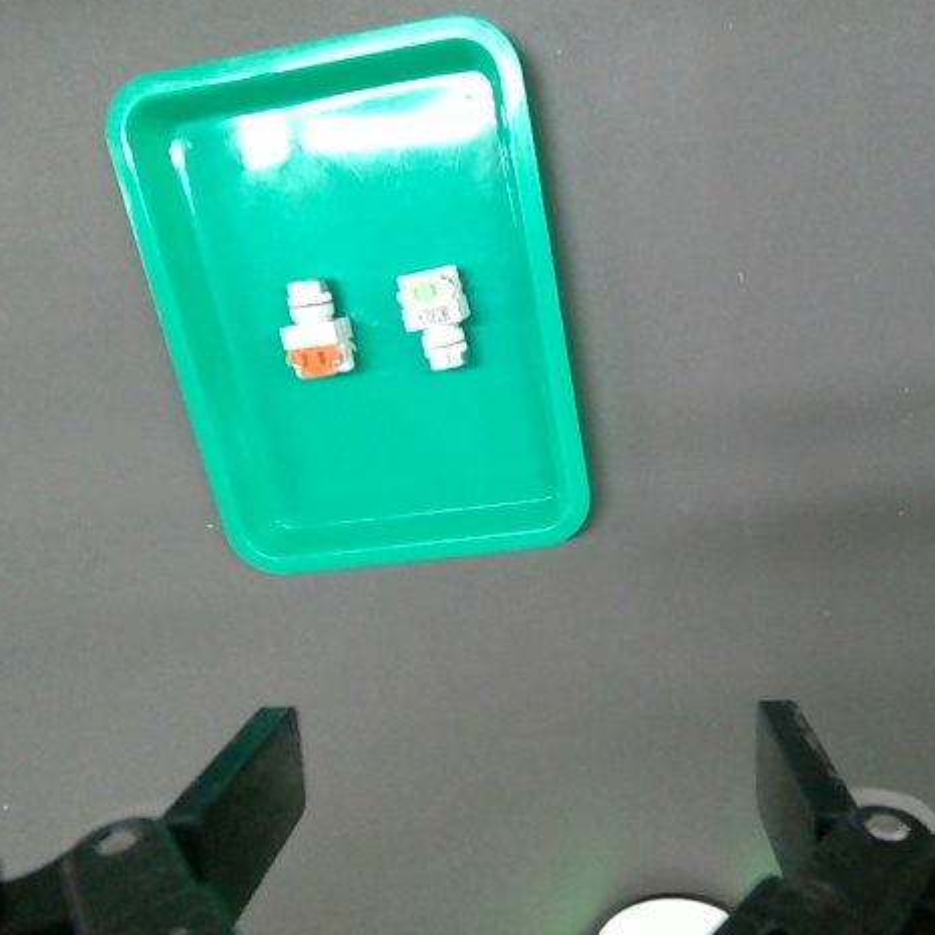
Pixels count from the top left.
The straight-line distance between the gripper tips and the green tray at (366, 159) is 436 mm.
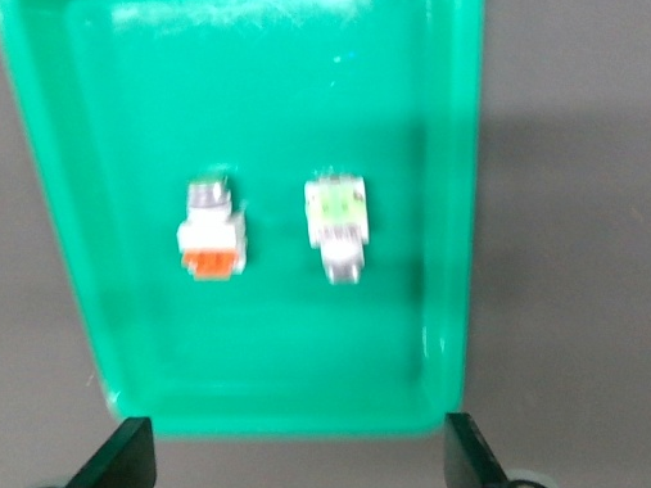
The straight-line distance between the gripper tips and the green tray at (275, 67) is 225 mm.
